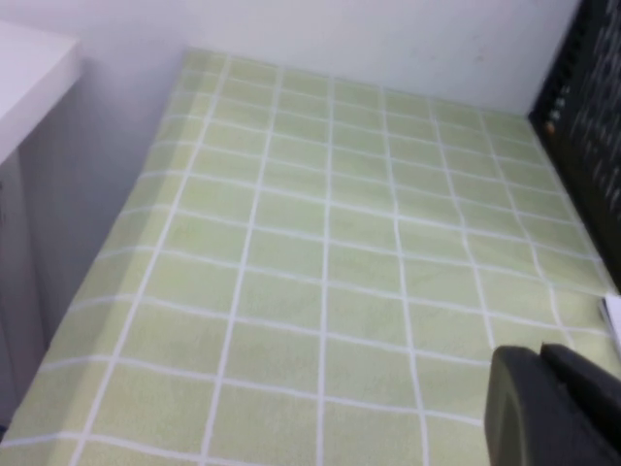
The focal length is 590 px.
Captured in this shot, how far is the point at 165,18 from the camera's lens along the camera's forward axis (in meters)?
0.521

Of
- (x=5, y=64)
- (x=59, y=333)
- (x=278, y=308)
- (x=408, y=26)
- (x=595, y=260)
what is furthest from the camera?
(x=408, y=26)

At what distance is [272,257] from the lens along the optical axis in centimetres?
33.7

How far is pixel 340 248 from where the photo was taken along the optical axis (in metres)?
0.358

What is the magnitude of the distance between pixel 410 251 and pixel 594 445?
0.958 feet

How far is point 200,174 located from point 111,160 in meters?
0.264

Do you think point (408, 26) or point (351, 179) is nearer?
point (351, 179)

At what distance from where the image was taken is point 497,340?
1.067 ft

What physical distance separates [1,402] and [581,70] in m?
0.721

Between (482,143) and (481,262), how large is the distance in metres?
0.172

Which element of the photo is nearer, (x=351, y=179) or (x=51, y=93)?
(x=351, y=179)

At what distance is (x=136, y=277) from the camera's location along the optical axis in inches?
11.92

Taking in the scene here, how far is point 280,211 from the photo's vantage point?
0.374 meters

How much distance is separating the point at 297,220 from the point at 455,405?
0.147 metres

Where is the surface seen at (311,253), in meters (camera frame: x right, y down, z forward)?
(0.000, 0.009, 0.348)

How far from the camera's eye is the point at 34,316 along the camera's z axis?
0.718 meters

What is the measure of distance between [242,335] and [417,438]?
94 mm

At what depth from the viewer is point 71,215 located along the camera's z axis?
658mm

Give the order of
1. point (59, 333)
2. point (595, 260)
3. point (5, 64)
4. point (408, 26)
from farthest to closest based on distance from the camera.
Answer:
point (408, 26), point (5, 64), point (595, 260), point (59, 333)

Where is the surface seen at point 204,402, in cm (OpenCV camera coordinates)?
(-4.6, 7.0, 25.4)

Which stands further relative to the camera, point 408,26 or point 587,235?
point 408,26

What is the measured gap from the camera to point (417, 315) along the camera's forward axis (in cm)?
32.7

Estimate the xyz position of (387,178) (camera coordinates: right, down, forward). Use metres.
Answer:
(0.056, -0.045, 0.435)
